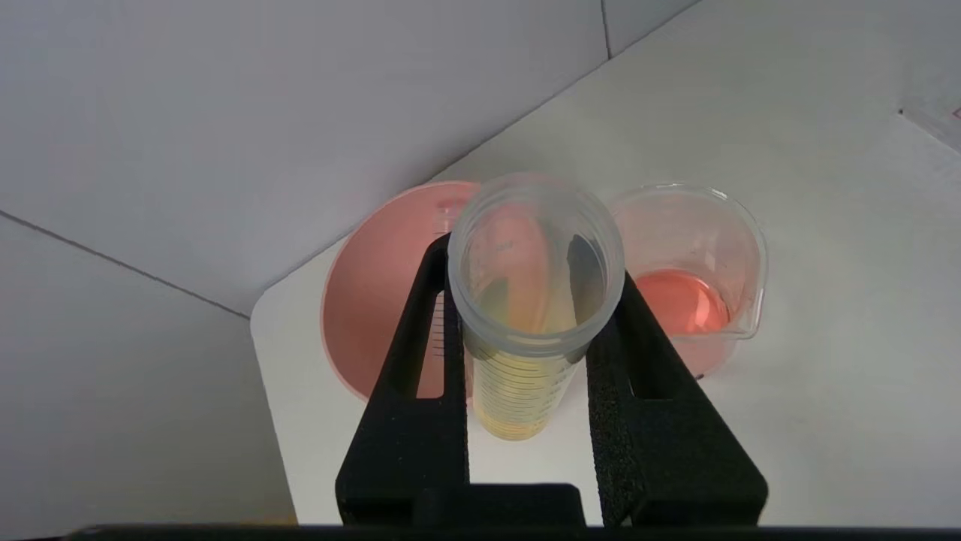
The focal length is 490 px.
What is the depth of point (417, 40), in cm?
31.9
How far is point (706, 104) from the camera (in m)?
0.364
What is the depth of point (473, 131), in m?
0.405
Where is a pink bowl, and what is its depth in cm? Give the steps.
Location: (381, 252)
Opposite edges: (331, 366), (427, 184)
Apparent span = √((427 - 331)² + (366 - 184)²) = 206 px
Physical span ≈ 13.2 cm
Depth = focal length × physical span / apparent span = 490 × 13.2 / 206 = 31.4 cm
